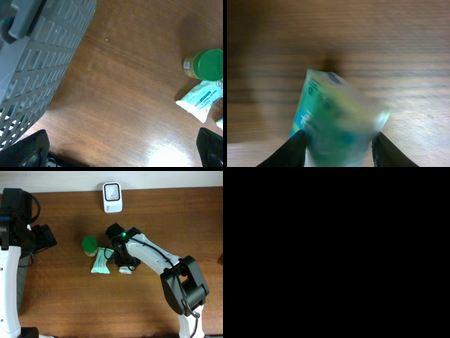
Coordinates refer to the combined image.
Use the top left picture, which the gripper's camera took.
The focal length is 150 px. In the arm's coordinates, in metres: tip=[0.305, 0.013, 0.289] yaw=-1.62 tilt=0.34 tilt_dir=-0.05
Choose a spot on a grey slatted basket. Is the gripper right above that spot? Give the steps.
Grey slatted basket: pixel (26, 60)
Where the gripper would land: (123, 83)
Gap right in the picture ≈ -0.109 m
Gap up in the picture ≈ 0.051 m
Picture right, in the arm's axes = (cos(yaw), sin(yaw)) = (cos(-1.62), sin(-1.62)) = (-0.049, -0.999)
Picture up, in the arm's axes = (-sin(yaw), cos(yaw)) = (0.999, -0.049)
Move = gap right × picture right + gap up × picture up = -0.109 × (-0.049, -0.999) + 0.051 × (0.999, -0.049) = (0.056, 0.106) m
New position = tip + move = (0.305, 0.013) + (0.056, 0.106) = (0.361, 0.119) m
Length of the move = √(0.056² + 0.106²) = 0.120 m
Lined up (within 0.02 m)? 0.120 ≥ 0.02, so no
